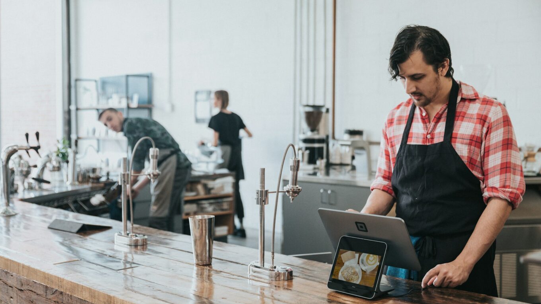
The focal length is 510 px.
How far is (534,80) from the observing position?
4.16 metres

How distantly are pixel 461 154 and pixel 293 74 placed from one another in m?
4.31

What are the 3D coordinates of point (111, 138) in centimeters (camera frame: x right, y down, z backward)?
(-249, -21, -803)

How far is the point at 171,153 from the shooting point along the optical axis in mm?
4383

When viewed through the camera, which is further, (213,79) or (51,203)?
(213,79)

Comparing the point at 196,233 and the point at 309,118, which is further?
the point at 309,118

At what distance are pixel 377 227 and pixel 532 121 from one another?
3.21 metres

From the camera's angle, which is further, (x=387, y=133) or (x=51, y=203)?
(x=51, y=203)

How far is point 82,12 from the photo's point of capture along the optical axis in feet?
28.7

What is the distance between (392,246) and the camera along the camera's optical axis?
1.59 metres

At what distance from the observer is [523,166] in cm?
380

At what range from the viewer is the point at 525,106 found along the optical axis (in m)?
4.20

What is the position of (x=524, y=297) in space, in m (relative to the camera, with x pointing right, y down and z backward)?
(1.71, 0.98, -3.44)

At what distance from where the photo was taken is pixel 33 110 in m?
8.50

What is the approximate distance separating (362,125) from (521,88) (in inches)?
61.3

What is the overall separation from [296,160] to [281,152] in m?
4.51

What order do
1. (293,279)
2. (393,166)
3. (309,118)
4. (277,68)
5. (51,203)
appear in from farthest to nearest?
(277,68)
(309,118)
(51,203)
(393,166)
(293,279)

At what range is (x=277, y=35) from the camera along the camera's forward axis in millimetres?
6219

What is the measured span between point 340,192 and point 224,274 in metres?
2.32

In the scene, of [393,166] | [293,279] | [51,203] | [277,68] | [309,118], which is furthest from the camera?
[277,68]

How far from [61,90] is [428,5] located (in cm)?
610

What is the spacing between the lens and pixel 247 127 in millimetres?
6477

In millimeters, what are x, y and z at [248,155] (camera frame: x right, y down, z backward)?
(-287, 49, -6641)
